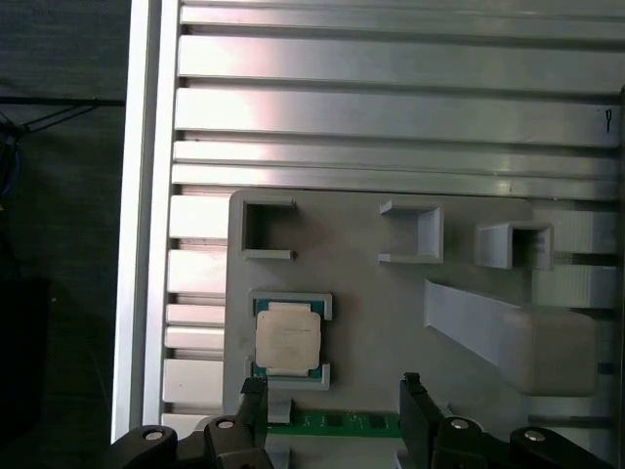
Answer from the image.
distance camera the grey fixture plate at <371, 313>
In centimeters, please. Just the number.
27.5

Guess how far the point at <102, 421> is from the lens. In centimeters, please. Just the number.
112.9

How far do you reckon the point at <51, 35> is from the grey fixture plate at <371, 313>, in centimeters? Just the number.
139.9

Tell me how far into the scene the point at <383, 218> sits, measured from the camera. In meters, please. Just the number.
0.277

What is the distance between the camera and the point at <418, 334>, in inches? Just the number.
10.8

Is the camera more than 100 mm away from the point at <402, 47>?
Yes

